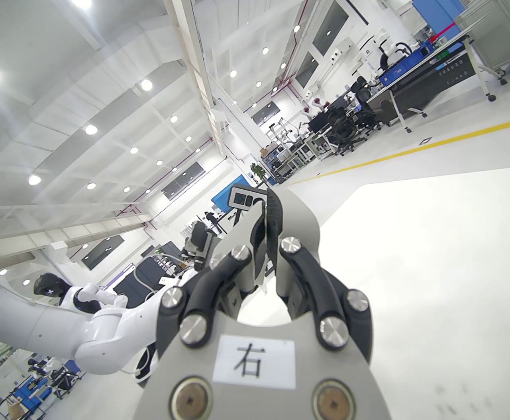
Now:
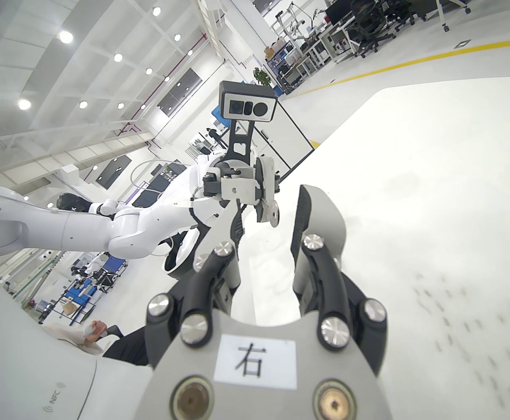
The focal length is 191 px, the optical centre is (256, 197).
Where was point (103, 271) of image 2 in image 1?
[63, 370]
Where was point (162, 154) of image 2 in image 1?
[157, 235]
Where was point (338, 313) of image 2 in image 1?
on the gripper
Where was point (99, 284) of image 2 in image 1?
[54, 387]
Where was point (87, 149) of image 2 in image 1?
[82, 227]
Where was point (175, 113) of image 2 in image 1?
[177, 197]
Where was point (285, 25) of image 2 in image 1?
[276, 133]
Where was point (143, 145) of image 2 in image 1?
[140, 226]
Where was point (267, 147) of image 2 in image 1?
hidden
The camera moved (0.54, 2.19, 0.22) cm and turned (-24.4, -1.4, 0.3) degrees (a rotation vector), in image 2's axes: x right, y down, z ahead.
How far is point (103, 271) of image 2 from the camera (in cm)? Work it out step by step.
In image 1: (63, 370)
Lens distortion: too large to triangulate
Depth by eye ≈ 501.6 cm
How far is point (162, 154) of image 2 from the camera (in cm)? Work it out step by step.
In image 1: (157, 235)
Lens distortion: small
Without the rotation = (157, 235) rotated by (24.4, 1.4, -0.3) degrees = (162, 153)
Parallax in y = 153 − 154 = -1 px, too small to triangulate
Depth by eye ≈ 666.1 cm
